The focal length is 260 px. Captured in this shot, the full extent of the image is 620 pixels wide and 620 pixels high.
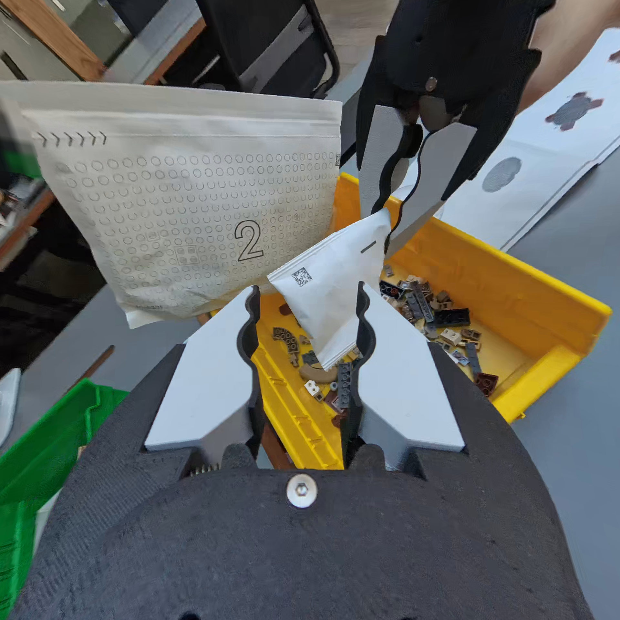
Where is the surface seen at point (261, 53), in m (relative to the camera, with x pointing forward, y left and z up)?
(1.007, 0.187, 0.993)

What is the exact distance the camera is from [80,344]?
478 mm

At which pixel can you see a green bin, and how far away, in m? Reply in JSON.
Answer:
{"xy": [43, 452], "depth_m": 0.273}

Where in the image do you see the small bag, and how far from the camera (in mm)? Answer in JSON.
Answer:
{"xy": [329, 292], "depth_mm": 187}

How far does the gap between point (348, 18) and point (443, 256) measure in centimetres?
295.6

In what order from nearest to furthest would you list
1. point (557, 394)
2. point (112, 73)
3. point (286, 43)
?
1. point (557, 394)
2. point (286, 43)
3. point (112, 73)

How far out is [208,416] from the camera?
6.8cm

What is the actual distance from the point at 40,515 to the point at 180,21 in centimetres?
183.3

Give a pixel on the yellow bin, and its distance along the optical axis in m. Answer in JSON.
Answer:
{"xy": [503, 278], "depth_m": 0.196}

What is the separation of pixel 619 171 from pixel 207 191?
15.71 inches

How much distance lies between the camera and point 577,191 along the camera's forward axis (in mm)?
270

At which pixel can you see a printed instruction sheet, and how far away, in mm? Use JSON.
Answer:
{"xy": [536, 160], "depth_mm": 289}

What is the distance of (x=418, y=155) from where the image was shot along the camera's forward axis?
169 millimetres

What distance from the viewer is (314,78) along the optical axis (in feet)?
3.846

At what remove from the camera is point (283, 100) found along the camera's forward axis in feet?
0.700

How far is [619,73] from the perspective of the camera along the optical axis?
11.50 inches

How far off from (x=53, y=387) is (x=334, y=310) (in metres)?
0.560

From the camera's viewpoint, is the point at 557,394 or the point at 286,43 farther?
the point at 286,43

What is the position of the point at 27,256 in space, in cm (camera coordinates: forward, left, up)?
(132.4, 143.8, 27.2)

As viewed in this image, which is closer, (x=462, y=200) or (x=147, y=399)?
(x=147, y=399)

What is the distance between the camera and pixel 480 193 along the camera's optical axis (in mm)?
310
